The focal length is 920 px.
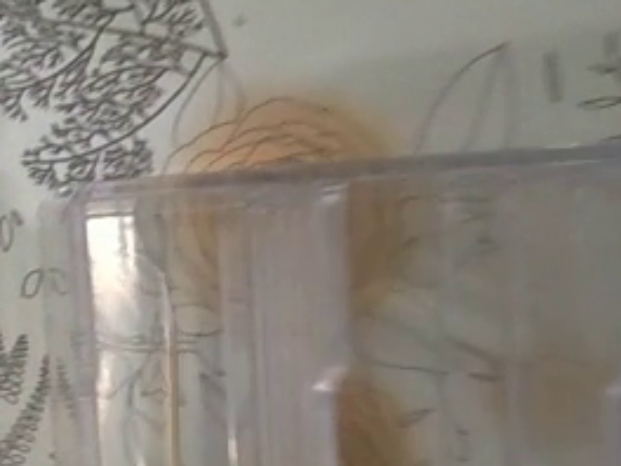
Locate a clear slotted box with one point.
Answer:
[469, 464]

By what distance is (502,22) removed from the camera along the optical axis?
0.160 metres

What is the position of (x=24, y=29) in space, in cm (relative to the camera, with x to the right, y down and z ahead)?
(-5.1, -3.6, 16.1)

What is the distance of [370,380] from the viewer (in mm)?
159

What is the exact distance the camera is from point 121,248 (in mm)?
159

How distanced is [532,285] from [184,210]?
6.0 centimetres

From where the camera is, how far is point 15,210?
0.161 meters

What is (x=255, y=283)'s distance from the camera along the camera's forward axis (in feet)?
0.520

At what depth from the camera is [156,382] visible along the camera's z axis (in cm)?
15.8

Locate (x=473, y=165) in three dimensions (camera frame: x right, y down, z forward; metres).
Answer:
(0.026, -0.011, 0.160)

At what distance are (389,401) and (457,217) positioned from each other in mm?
33

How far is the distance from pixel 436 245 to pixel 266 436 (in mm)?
43

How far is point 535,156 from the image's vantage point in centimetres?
16.0

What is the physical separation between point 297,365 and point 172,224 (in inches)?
1.28

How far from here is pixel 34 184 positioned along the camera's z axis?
0.161m
